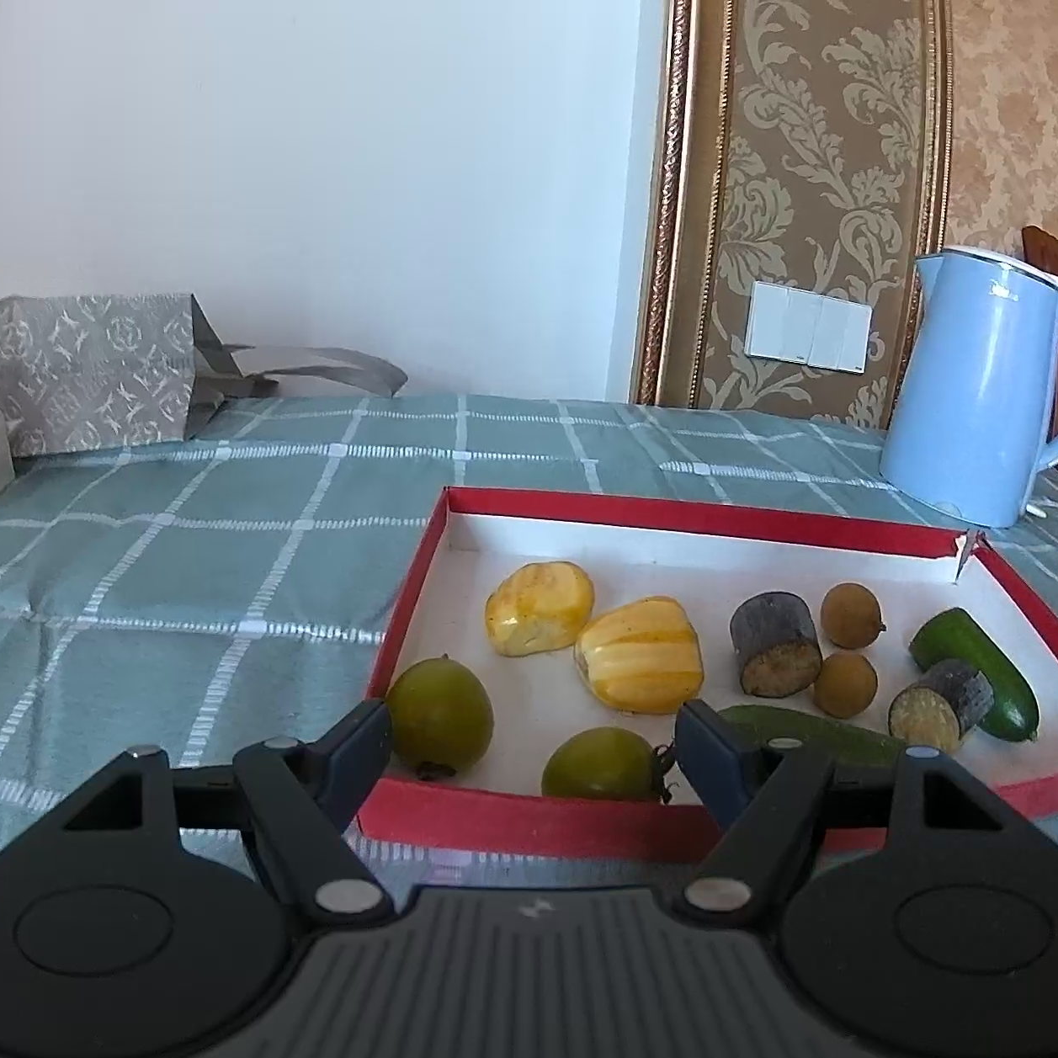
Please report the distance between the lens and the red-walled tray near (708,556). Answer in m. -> 0.321 metres
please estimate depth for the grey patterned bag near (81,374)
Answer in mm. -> 388 millimetres
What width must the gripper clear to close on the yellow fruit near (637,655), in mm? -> 45 millimetres
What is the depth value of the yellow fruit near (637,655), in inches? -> 8.7 inches
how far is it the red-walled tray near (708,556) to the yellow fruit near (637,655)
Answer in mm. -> 118 millimetres
